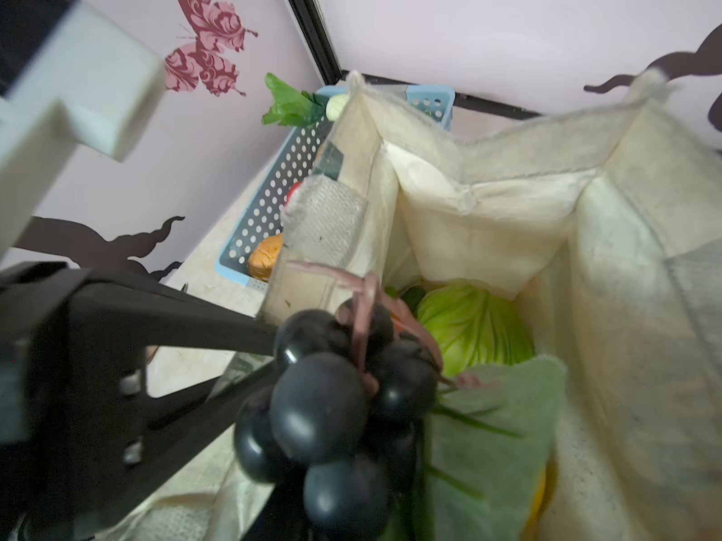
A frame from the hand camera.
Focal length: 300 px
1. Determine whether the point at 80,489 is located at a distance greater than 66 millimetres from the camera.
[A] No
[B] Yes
[B]
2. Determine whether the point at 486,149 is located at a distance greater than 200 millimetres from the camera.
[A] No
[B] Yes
[A]
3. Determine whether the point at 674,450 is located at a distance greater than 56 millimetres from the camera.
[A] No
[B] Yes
[B]
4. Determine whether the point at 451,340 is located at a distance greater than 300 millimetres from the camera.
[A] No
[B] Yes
[A]
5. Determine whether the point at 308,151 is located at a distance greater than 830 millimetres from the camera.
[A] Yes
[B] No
[B]
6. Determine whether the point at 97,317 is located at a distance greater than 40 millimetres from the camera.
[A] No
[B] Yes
[B]
